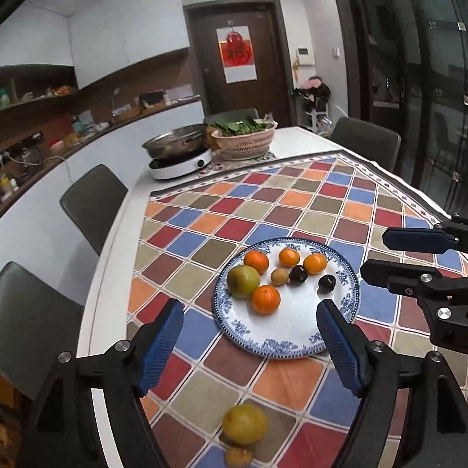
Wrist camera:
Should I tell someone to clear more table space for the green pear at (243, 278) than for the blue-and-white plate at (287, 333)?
No.
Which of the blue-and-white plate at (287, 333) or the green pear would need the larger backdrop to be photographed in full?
The blue-and-white plate.
